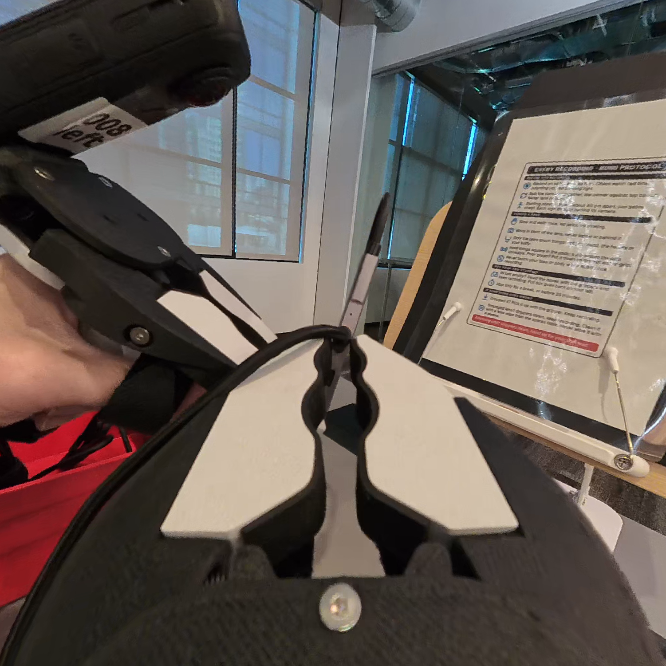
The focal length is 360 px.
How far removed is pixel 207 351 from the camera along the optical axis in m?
0.126

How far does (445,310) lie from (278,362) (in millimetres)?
333

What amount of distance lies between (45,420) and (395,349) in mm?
345

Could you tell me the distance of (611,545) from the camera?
348 millimetres

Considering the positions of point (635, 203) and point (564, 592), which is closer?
point (564, 592)

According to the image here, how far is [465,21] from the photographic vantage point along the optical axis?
2.644m

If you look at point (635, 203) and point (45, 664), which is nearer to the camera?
point (45, 664)

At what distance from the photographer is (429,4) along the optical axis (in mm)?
2828

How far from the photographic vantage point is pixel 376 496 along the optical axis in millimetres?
67

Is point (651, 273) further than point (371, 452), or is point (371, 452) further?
point (651, 273)

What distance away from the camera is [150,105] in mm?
138

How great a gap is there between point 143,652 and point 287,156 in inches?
145.51

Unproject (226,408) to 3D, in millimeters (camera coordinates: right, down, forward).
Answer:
(-27, 20, 92)

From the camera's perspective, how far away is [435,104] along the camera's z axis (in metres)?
4.558

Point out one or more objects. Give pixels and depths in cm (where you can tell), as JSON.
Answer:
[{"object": "cable", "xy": [256, 360]}, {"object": "hub", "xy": [360, 282], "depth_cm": 17.3}, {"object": "stand", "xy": [564, 254], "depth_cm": 33.9}]

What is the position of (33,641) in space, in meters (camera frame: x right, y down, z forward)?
(-0.043, 0.044, 0.049)

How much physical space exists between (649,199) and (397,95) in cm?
453.8

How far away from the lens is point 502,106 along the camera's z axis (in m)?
4.262
